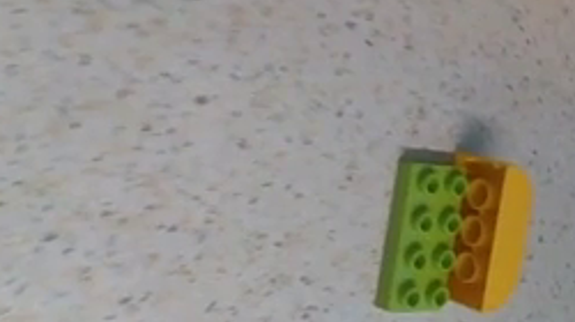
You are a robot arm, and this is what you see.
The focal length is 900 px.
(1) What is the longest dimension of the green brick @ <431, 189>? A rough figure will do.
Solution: 6 centimeters.
